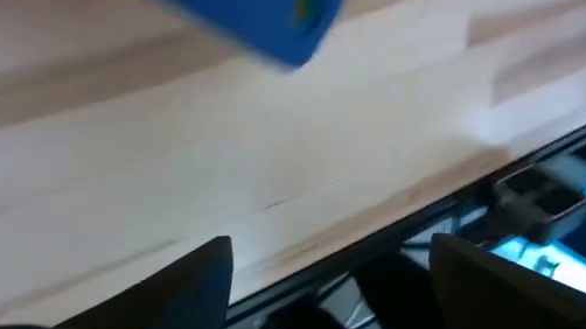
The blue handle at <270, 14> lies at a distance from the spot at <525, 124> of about 265 mm.
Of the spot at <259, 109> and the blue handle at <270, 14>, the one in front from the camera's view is the blue handle at <270, 14>.
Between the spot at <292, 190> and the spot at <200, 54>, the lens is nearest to the spot at <200, 54>.
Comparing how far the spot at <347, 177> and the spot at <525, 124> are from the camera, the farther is the spot at <525, 124>.
